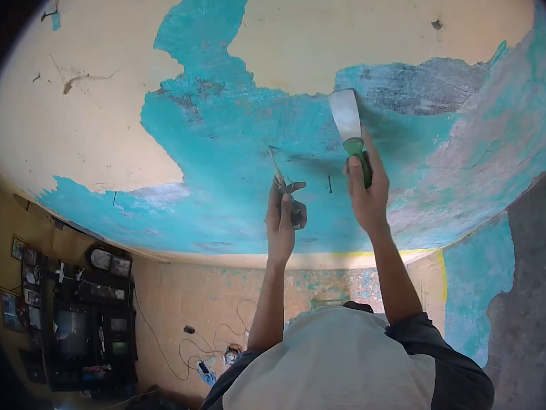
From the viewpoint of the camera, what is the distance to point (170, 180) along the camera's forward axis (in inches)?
21.53

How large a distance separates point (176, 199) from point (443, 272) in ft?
5.586

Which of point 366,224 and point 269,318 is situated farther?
point 269,318

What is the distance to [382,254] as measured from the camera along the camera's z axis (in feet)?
1.096

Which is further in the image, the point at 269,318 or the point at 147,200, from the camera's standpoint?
the point at 147,200

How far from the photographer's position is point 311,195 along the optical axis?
574 mm

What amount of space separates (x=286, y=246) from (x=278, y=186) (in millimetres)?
116

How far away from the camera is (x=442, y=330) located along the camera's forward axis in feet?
3.156

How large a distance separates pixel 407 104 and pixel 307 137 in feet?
0.630

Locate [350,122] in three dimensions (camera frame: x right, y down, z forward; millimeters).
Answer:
(113, -125, 282)

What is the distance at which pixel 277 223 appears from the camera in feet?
1.250

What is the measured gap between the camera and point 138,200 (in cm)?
67.7

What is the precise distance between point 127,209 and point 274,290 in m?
0.753

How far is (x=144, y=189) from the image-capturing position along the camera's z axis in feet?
1.982

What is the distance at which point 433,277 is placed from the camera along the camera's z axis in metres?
1.261

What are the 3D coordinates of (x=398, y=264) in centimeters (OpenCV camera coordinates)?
(23.0, 11.0, 32.7)

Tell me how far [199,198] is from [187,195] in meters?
0.041

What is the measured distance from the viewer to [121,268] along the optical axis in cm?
224.3

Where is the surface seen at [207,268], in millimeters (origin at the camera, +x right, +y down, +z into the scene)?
(-751, 704, 2228)

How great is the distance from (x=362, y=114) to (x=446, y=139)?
20.2 cm

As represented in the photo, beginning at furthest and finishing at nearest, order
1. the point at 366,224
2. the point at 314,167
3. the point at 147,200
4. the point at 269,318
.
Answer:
the point at 147,200 → the point at 314,167 → the point at 269,318 → the point at 366,224

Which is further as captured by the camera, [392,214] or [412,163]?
[392,214]

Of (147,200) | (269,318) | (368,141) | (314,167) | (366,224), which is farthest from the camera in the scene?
(147,200)
